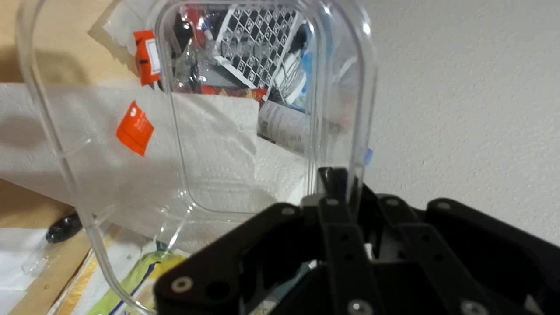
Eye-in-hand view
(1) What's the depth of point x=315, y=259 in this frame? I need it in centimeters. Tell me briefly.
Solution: In this image, the depth of point x=315, y=259 is roughly 13.2 centimeters.
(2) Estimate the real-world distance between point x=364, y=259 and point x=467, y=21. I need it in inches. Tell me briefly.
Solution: The distance of point x=364, y=259 from point x=467, y=21 is about 32.8 inches.
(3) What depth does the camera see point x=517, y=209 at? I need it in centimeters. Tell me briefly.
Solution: From the lens, point x=517, y=209 is about 60.2 centimeters away.
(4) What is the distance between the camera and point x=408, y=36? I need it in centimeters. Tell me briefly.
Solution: Measured from the camera, point x=408, y=36 is 79.0 centimeters away.
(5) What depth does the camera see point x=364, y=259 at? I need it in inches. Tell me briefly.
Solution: The camera is separated from point x=364, y=259 by 3.5 inches.
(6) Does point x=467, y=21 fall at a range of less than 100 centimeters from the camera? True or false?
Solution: True.
